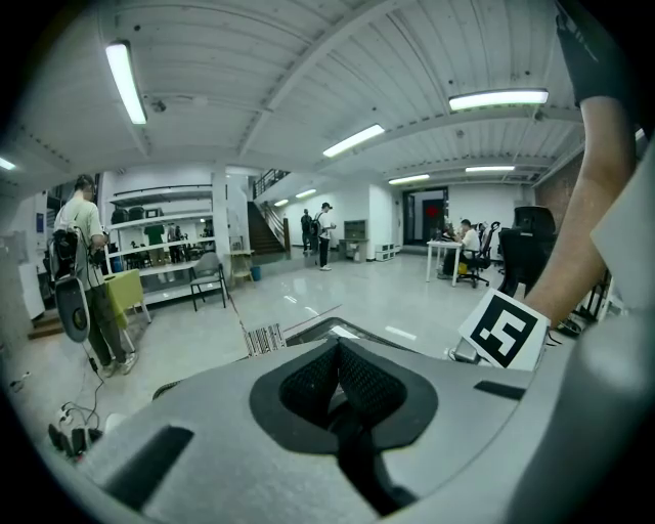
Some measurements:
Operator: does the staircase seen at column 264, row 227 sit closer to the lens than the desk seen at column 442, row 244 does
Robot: no
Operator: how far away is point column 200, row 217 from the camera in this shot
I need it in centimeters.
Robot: 214.0 cm
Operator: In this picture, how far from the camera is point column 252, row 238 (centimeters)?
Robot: 474.3 cm
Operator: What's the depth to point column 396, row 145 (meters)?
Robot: 2.785 m
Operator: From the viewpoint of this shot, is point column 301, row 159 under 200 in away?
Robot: yes
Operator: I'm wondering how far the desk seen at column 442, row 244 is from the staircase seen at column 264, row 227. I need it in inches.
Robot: 198.8 in
